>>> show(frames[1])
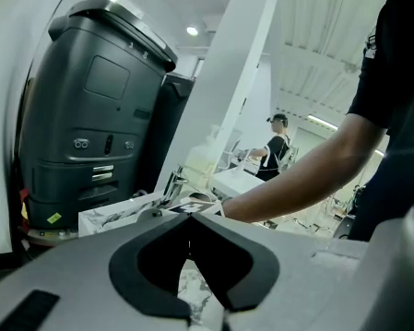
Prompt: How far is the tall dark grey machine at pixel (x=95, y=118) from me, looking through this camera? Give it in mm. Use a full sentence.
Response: In camera coordinates, the tall dark grey machine at pixel (x=95, y=118) has a depth of 384 millimetres.

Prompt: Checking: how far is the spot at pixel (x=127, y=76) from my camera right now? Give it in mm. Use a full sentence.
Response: Measured from the camera, the spot at pixel (x=127, y=76) is 409 millimetres away.

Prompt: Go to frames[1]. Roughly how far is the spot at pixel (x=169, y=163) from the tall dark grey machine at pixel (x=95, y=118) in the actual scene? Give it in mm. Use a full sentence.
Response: The spot at pixel (x=169, y=163) and the tall dark grey machine at pixel (x=95, y=118) sit about 468 millimetres from each other.

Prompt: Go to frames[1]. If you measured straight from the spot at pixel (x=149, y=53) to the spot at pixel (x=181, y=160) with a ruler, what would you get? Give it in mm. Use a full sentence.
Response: In the real scene, the spot at pixel (x=149, y=53) and the spot at pixel (x=181, y=160) are separated by 546 millimetres, point to point.

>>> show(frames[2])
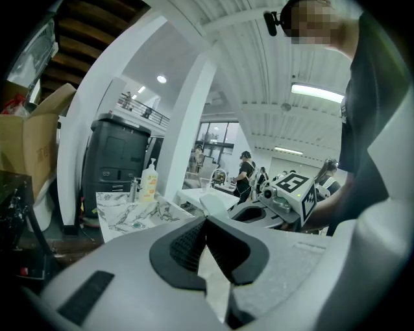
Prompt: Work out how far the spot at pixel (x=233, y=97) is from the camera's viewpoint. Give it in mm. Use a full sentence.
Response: Measured from the camera, the spot at pixel (x=233, y=97) is 1848 millimetres away.

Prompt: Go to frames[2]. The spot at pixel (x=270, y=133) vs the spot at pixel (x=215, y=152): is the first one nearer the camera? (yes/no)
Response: yes

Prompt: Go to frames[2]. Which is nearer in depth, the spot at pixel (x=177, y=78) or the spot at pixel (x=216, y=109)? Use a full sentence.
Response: Of the spot at pixel (x=177, y=78) and the spot at pixel (x=216, y=109), the one in front from the camera's view is the spot at pixel (x=177, y=78).

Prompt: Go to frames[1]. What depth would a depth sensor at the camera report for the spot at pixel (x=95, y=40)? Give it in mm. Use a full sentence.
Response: The range from the camera to the spot at pixel (x=95, y=40) is 237 millimetres.

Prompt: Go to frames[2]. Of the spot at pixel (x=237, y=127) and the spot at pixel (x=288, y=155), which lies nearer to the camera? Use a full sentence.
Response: Weighing the spot at pixel (x=237, y=127) against the spot at pixel (x=288, y=155) for camera distance, the nearer is the spot at pixel (x=288, y=155).

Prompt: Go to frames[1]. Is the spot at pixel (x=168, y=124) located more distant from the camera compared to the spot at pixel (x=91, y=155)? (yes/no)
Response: yes

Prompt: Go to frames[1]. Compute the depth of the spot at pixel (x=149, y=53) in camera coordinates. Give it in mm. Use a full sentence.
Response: The estimated depth of the spot at pixel (x=149, y=53) from the camera is 429 millimetres.

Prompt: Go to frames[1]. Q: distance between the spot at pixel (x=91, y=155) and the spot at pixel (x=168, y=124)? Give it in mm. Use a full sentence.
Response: The estimated distance from the spot at pixel (x=168, y=124) to the spot at pixel (x=91, y=155) is 570 millimetres.

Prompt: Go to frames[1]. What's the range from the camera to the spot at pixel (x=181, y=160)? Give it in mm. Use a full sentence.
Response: Measured from the camera, the spot at pixel (x=181, y=160) is 752 millimetres away.

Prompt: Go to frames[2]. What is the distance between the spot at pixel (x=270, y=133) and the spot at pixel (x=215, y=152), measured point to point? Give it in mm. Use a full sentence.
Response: From the spot at pixel (x=270, y=133) to the spot at pixel (x=215, y=152) it is 3561 millimetres.

